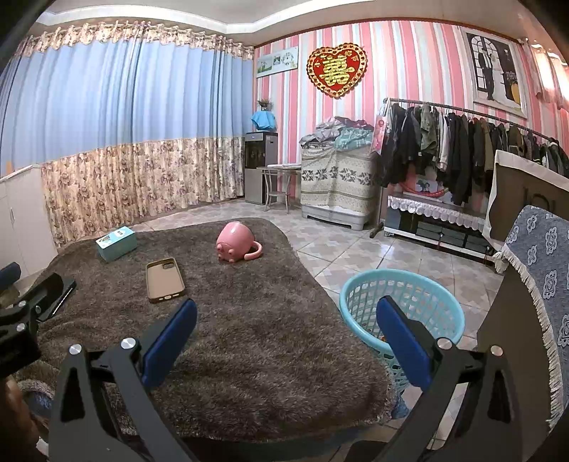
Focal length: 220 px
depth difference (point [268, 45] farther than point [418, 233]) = 70 centimetres
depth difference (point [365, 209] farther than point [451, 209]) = 50 centimetres
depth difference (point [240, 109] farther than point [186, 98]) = 66 centimetres
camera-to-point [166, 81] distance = 189 centimetres
